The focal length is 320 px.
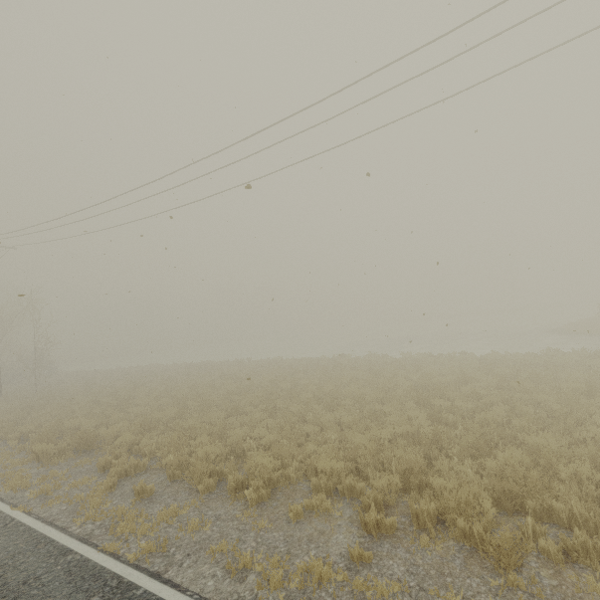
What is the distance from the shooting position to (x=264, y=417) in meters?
11.6

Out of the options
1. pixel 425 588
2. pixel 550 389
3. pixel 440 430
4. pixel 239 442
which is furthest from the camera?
pixel 550 389

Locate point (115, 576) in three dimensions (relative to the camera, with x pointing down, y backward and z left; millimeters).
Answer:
(4119, -4775, 2723)

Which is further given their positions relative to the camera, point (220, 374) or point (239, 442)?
point (220, 374)

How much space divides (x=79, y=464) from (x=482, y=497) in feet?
35.6

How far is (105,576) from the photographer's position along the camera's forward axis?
4.79 m

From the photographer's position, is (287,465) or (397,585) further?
(287,465)

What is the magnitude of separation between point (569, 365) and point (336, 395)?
10366 mm

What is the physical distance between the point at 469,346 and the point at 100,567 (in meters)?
27.1

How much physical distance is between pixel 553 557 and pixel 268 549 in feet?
13.2

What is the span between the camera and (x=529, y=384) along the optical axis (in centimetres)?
1172

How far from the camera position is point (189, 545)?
5.50 meters

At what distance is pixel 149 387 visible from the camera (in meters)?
21.7

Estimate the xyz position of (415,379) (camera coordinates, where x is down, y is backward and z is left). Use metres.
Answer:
(3.78, -14.81, -5.41)

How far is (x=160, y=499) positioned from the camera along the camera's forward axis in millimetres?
7181

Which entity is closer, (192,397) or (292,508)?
(292,508)

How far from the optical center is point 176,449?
9345 millimetres

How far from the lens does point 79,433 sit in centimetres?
1159

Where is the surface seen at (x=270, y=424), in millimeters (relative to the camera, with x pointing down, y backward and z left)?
(4309, -10946, 1011)

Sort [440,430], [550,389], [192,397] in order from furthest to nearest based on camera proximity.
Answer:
[192,397], [550,389], [440,430]

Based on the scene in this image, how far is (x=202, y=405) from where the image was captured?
46.5 ft

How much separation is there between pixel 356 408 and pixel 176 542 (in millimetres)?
7362
